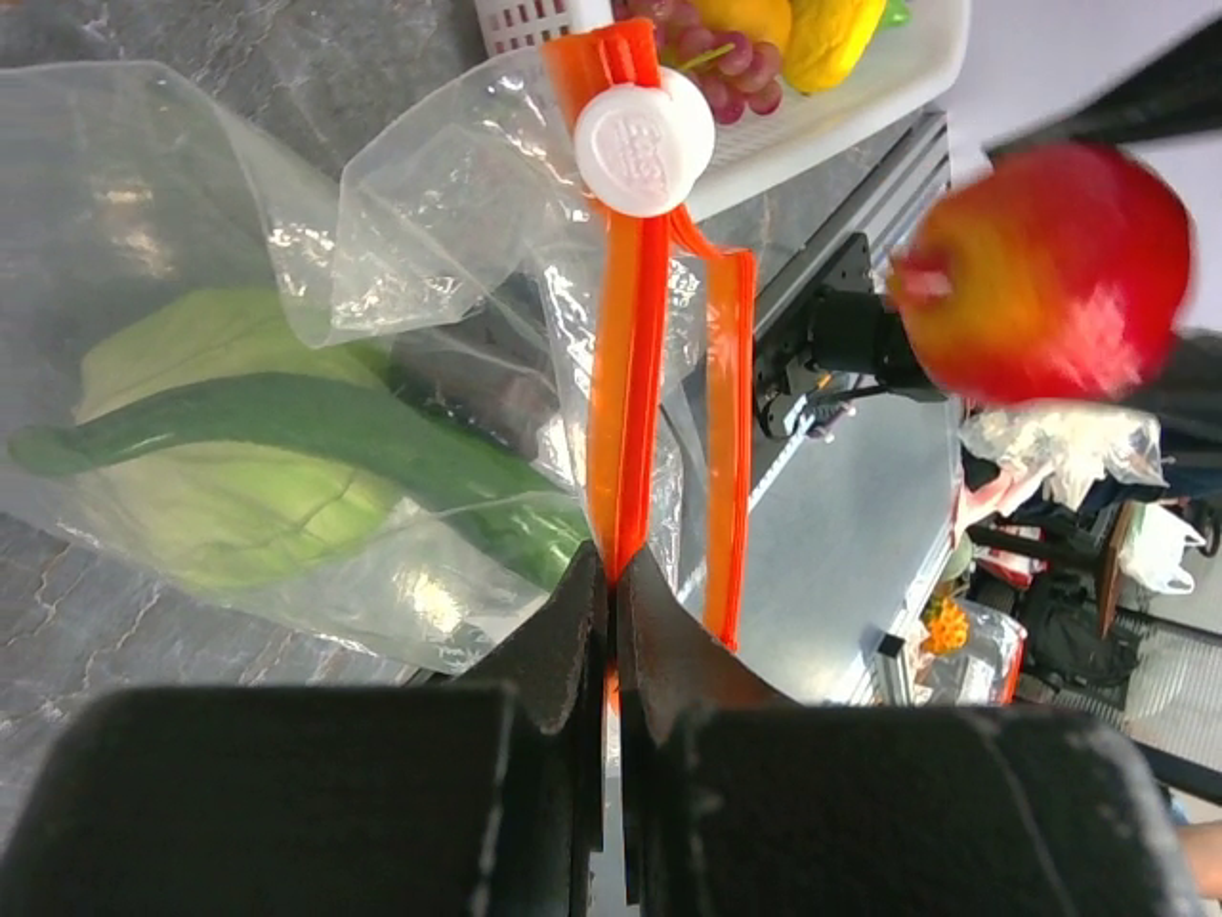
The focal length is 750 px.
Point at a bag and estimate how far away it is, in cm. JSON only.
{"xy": [1152, 553], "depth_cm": 268.7}
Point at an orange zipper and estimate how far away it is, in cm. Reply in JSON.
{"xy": [617, 56], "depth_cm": 10.6}
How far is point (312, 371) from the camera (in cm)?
29.4
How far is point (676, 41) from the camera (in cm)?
32.8
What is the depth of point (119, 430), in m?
0.247
